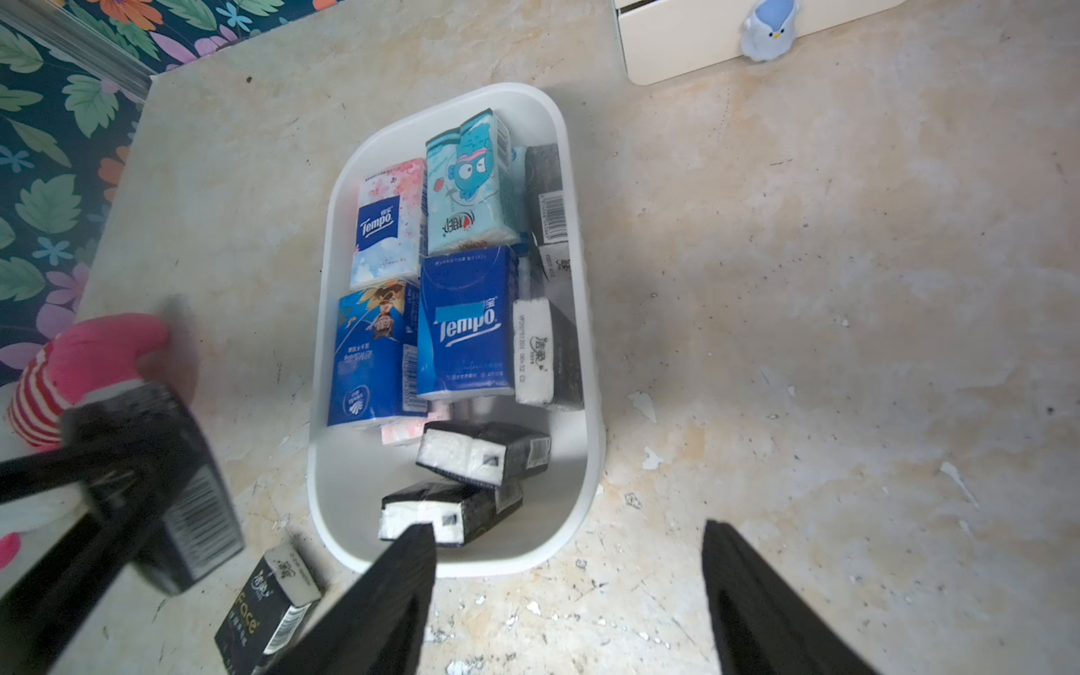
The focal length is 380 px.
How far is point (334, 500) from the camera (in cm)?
20.0
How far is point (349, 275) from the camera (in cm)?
23.8
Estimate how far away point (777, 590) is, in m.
0.07
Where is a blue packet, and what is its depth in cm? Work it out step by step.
Pixel: (373, 385)
Edges: (368, 289), (377, 423)
Apparent span = sqrt((377 - 368)^2 + (423 - 289)^2) = 134 px
True span ≈ 7.2 cm
Distance from the camera = focal length * true span / apparent span = 380 * 7.2 / 134 = 20.4 cm
